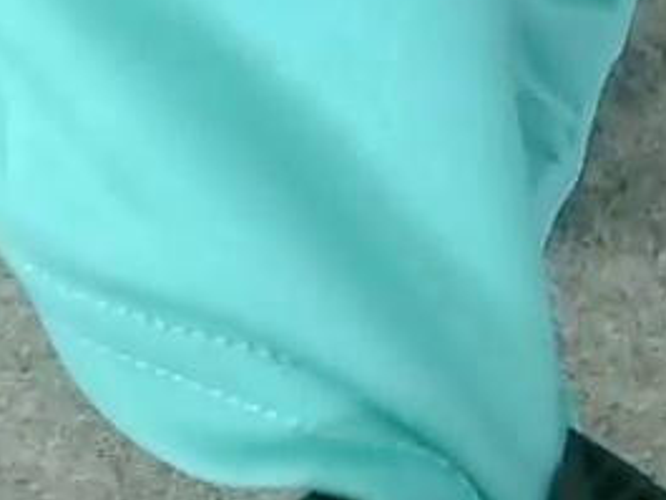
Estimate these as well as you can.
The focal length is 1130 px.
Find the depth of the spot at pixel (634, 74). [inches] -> about 7.9 in
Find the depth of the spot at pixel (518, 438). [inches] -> about 5.0 in
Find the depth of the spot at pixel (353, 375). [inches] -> about 5.1 in
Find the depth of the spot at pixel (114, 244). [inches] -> about 5.6 in
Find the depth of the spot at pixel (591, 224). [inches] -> about 8.2 in
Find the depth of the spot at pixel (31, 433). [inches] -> about 8.9 in
